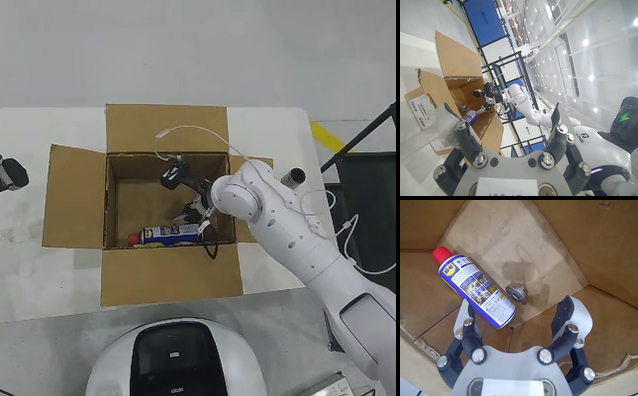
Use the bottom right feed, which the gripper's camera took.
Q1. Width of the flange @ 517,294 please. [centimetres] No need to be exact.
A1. 5 centimetres.

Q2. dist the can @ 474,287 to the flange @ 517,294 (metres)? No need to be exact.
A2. 0.08 metres.

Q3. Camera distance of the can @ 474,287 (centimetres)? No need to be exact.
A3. 16 centimetres.

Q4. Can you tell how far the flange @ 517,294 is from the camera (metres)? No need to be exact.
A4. 0.18 metres.

